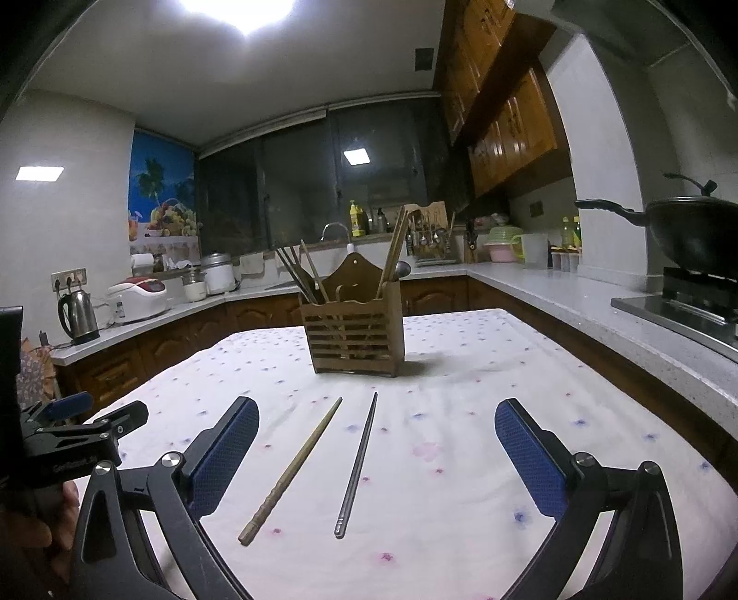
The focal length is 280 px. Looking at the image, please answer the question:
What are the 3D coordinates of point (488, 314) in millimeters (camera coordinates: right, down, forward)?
(283, -7, 672)

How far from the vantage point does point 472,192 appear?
195.8 centimetres

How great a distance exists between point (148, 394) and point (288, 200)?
2096mm

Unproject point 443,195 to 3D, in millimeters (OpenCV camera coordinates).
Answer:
(522, -926, 1981)

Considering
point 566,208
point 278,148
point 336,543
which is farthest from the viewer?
point 278,148

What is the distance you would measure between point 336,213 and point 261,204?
0.692 m

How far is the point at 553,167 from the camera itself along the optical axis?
3.061ft

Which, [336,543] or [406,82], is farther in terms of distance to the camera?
[406,82]

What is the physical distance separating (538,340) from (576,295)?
0.223 m

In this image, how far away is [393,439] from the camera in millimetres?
264

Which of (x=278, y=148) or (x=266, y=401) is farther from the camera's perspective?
(x=278, y=148)

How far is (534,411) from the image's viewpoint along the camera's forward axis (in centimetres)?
25.9

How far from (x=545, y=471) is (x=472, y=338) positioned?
475 millimetres

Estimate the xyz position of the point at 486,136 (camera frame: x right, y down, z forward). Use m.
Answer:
(0.660, -1.072, 1.348)

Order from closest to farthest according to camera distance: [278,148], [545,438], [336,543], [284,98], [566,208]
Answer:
1. [545,438]
2. [336,543]
3. [566,208]
4. [284,98]
5. [278,148]

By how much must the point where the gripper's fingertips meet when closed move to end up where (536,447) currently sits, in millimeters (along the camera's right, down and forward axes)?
(50, 5, -57)

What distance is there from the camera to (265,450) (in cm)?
25.9

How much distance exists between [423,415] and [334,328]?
0.194m

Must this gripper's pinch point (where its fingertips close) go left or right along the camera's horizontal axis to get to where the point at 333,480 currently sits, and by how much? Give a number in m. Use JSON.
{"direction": "left", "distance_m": 0.037}

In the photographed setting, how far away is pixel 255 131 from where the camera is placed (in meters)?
1.965

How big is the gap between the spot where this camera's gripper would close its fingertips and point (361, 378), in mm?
295

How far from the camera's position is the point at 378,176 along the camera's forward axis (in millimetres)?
2022

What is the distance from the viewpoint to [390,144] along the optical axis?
6.421 ft

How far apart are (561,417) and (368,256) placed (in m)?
1.821

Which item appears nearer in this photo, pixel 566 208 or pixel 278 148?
pixel 566 208

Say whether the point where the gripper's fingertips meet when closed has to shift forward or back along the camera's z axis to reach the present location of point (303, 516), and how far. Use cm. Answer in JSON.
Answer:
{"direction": "forward", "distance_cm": 4.3}

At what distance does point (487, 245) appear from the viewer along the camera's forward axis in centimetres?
169.8
